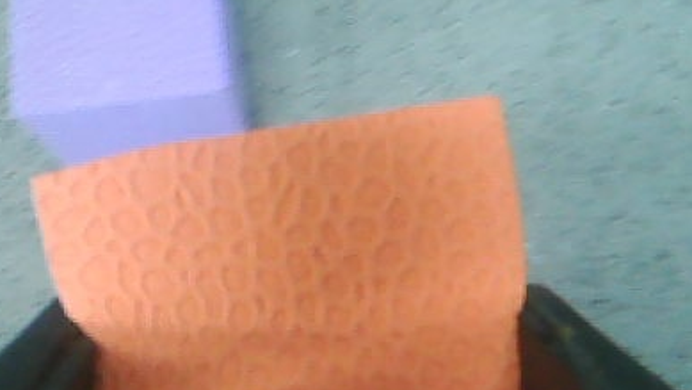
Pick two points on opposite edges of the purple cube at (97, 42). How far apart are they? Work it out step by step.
Real size ≈ 6.3 cm
Opposite edges: (12, 56), (228, 21)
Size in pixels = √((228 − 12)² + (56 − 21)²) = 219 px
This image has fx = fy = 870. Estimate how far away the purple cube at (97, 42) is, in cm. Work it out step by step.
Depth = focal length × real size / size in pixels = 870 × 6.3 / 219 = 25.0 cm
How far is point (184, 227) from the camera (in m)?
0.10
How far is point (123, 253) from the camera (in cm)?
10.1
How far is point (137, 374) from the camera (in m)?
0.10
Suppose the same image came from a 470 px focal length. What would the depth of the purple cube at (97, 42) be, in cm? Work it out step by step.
Depth = focal length × real size / size in pixels = 470 × 6.3 / 219 = 13.5 cm
